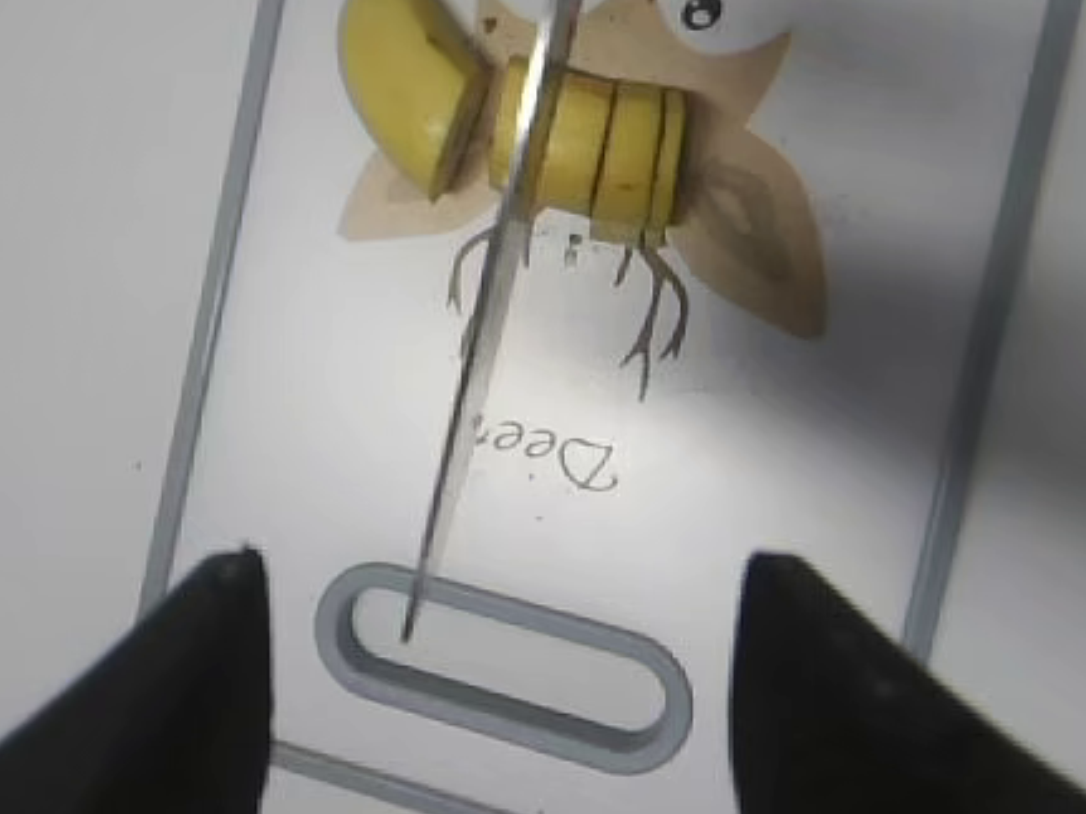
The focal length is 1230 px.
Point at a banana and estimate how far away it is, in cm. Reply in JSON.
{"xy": [414, 71], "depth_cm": 32.0}
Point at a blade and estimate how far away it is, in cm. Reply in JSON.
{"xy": [550, 54], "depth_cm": 32.9}
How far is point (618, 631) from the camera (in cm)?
34.7
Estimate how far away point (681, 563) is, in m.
0.343
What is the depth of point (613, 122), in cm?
31.0
